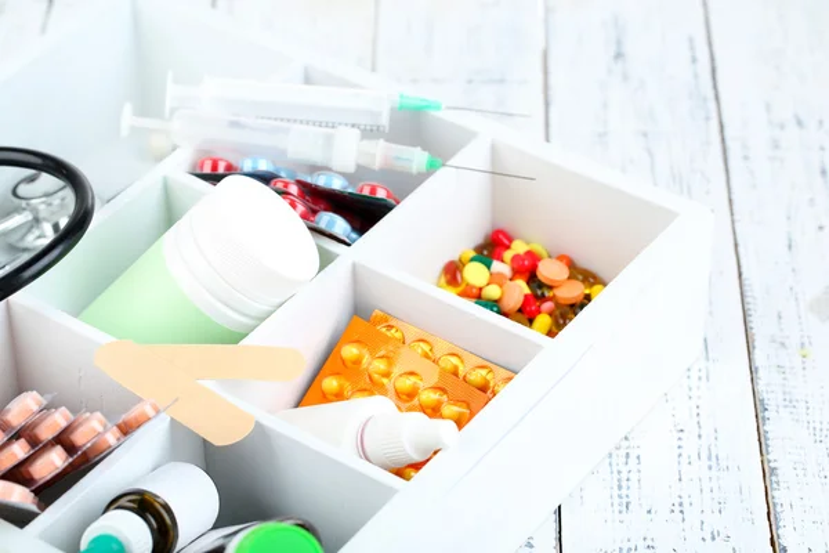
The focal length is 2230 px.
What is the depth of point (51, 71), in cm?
83.0
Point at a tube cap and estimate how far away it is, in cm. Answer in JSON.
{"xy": [405, 438], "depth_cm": 67.5}
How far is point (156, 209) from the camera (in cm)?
76.5
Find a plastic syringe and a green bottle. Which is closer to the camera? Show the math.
Plastic syringe: pixel (299, 102), depth ≈ 79.8 cm
Green bottle: pixel (210, 270), depth ≈ 70.0 cm
Depths: 70.0 < 79.8
Answer: green bottle
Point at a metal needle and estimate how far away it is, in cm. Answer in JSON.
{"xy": [489, 172], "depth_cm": 79.8}
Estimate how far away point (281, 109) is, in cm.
80.0
